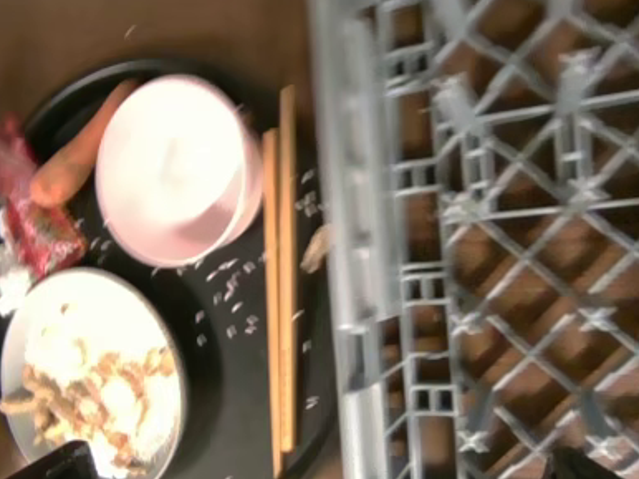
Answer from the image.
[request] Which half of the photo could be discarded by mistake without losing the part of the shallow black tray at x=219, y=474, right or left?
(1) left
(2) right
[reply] 2
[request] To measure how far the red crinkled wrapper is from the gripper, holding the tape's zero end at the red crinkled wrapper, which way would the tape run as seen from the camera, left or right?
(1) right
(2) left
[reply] 1
